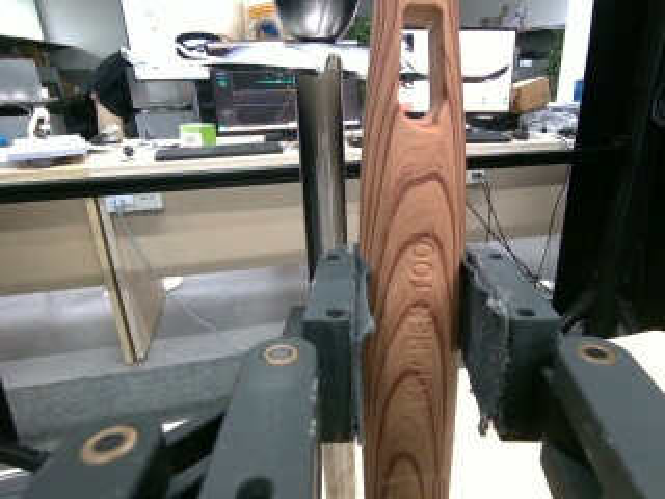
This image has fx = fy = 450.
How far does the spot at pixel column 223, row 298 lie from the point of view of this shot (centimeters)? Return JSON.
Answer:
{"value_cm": 216}
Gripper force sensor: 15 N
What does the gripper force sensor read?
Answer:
The gripper force sensor reads 15 N.
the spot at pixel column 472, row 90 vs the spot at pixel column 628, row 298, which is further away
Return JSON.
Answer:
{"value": "spot at pixel column 472, row 90"}
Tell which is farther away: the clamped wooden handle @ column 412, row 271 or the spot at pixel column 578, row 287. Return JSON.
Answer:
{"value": "spot at pixel column 578, row 287"}
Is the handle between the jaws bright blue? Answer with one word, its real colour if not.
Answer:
Brown
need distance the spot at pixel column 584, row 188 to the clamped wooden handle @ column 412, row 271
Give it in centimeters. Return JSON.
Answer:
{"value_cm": 139}
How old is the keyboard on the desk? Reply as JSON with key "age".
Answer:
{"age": "can't tell from the photo"}
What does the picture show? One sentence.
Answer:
A brown wood-grain kitchen tool handle stands between dark gripper jaws, with a metal utensil beside it and an office desk with monitors behind.
